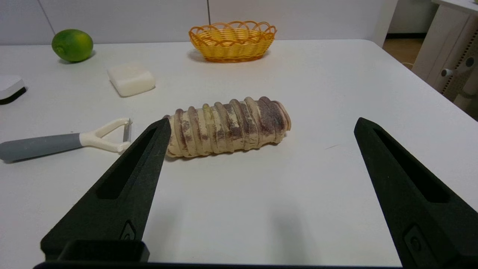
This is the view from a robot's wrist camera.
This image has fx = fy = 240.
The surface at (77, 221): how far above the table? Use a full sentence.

The surface at (77, 221) is 13.5 centimeters above the table.

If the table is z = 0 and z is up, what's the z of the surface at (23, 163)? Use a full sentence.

The surface at (23, 163) is 0.0 centimeters above the table.

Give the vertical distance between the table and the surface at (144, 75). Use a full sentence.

Measured up from the table, the surface at (144, 75) is at 2.6 centimeters.

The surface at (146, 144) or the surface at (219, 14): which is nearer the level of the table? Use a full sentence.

Of the surface at (146, 144) and the surface at (219, 14), the surface at (219, 14) is lower.

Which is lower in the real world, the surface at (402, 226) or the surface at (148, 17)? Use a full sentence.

The one that's lower is the surface at (148, 17).

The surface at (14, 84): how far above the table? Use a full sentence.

Measured up from the table, the surface at (14, 84) is at 2.4 centimeters.

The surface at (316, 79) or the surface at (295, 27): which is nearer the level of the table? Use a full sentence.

Of the surface at (316, 79) and the surface at (295, 27), the surface at (316, 79) is lower.

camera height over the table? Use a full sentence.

The camera is 19.2 centimeters above the table.

